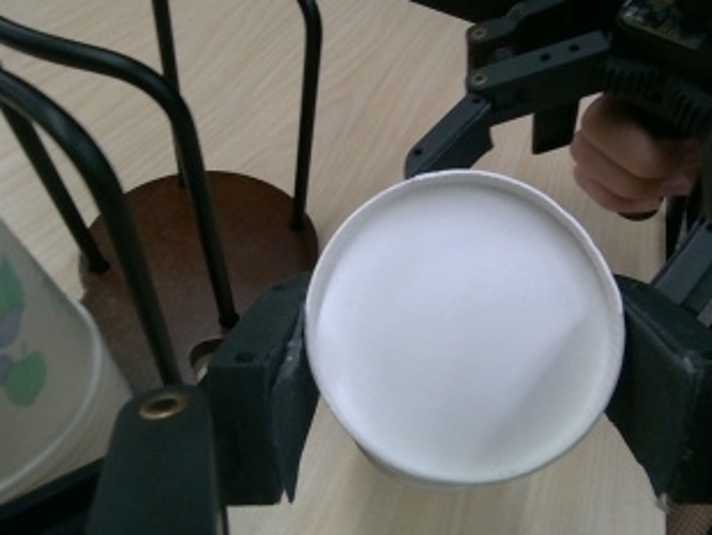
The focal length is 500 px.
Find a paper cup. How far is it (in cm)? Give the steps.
Pixel: (466, 326)
Edge pixels: (375, 197), (551, 460)
Size in the image = √((551 − 375)² + (460 − 197)²) = 316 px
Actual size ≈ 5.1 cm
Distance from the camera = focal length × actual size ÷ size in the image = 500 × 5.1 ÷ 316 = 8.1 cm
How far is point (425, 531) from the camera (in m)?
0.19
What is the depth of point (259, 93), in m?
0.34
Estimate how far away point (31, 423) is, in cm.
12.3
